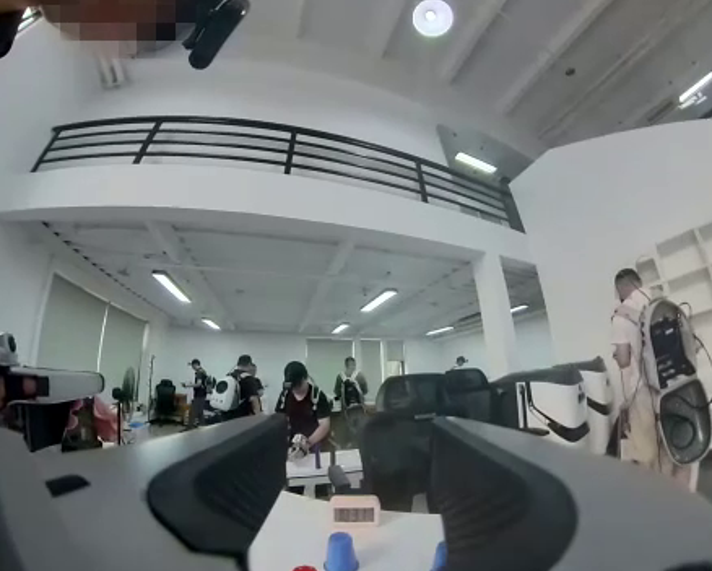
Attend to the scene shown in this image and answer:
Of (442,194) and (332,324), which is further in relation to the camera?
(332,324)

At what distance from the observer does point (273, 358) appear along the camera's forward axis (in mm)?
5537

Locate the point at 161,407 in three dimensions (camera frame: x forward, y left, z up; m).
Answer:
(4.223, 4.375, -2.695)

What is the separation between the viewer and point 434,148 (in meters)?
3.33

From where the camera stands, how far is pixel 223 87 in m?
2.44

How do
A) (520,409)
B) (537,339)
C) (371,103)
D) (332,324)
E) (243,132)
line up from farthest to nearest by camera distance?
(332,324)
(537,339)
(371,103)
(243,132)
(520,409)

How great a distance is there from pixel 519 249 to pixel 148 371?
7.33 metres

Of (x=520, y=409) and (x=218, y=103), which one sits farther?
(x=218, y=103)

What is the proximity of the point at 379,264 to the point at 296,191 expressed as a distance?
165.8cm

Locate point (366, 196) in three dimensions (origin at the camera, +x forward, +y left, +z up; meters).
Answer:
(2.155, -0.097, 0.813)

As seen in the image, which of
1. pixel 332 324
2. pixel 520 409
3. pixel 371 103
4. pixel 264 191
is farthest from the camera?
pixel 332 324

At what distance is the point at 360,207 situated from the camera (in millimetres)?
2094

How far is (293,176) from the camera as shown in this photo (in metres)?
1.98

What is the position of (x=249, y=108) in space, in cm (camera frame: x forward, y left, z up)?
(246.1, 126.7, 215.2)

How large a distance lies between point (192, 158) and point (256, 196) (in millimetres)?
962

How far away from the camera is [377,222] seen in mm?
2109

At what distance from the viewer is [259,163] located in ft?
7.17

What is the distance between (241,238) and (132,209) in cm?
115.9

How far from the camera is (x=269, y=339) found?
5.68 meters

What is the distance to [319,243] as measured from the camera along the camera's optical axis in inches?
108.32

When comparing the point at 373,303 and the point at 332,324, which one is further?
the point at 332,324

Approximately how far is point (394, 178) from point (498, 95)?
359.9 cm

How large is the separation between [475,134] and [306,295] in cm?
424.8
